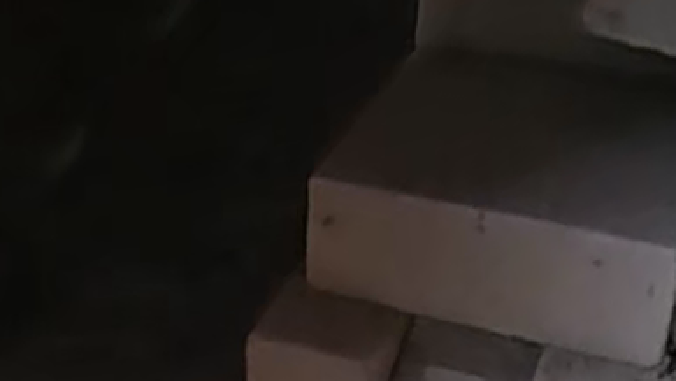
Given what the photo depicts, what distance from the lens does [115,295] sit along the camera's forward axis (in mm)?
1968

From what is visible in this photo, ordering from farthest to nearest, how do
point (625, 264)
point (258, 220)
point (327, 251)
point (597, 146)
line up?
point (258, 220) > point (597, 146) > point (327, 251) > point (625, 264)

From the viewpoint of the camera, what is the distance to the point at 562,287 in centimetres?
58.3

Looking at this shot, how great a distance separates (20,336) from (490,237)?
1.53 meters

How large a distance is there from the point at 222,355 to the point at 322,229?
1.38m

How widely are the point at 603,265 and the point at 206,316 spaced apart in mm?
1469

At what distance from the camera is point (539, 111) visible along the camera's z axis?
71.1 cm

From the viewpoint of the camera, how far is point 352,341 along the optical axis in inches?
24.25

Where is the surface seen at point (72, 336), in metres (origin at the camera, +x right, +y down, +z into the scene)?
(-0.459, 0.252, 1.966)

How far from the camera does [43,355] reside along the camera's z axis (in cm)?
196.6

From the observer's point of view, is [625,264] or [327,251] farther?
[327,251]

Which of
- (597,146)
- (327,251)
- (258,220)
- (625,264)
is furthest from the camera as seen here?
(258,220)

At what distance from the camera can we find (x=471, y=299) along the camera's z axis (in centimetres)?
60.9

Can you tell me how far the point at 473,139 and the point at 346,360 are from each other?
17.6cm

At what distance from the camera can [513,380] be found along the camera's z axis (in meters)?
0.60

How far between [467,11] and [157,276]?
1.31 meters

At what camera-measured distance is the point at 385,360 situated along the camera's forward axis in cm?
61.1

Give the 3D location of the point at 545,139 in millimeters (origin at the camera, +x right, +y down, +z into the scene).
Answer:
(126, -31, 702)

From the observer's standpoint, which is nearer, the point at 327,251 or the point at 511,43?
the point at 327,251

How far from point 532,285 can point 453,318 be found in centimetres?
5.0

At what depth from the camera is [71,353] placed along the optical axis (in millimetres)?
1969

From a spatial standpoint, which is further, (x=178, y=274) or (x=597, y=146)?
(x=178, y=274)

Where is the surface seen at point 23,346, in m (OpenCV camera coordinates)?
(-0.546, 0.271, 1.969)
